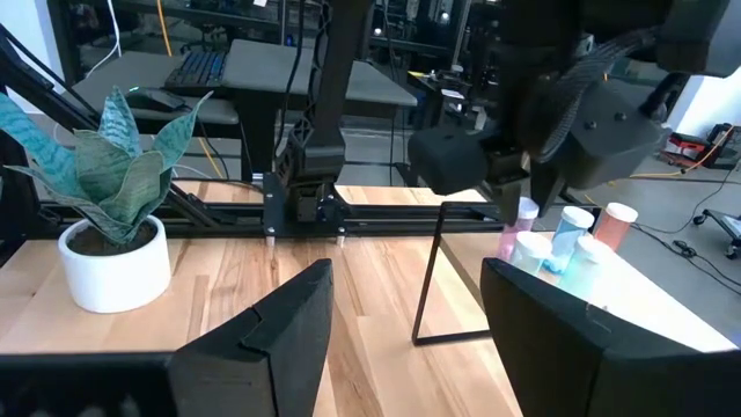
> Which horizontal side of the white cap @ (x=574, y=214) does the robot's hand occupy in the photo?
left
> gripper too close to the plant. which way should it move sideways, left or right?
right
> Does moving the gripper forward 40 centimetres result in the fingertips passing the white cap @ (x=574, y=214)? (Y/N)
Y
